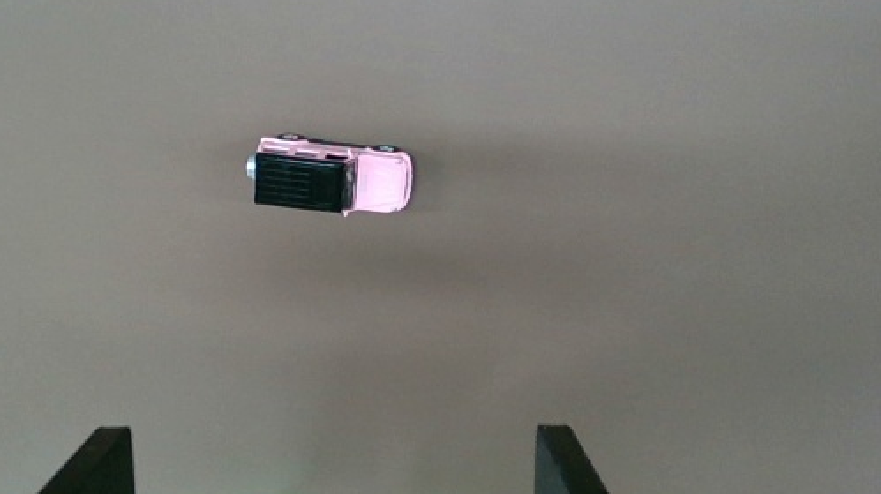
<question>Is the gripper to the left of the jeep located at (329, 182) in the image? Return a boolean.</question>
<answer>false</answer>
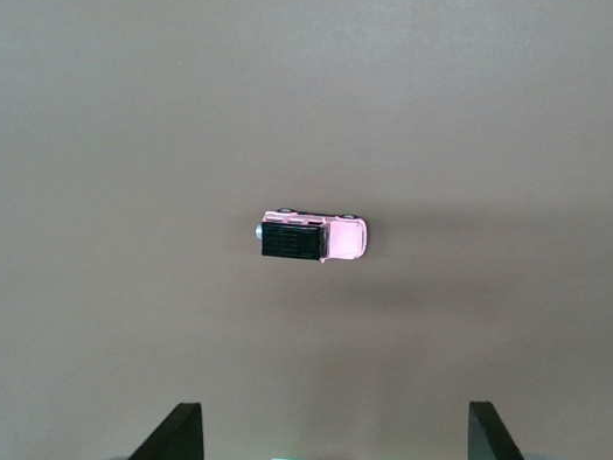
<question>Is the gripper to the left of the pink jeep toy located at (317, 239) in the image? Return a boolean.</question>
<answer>false</answer>
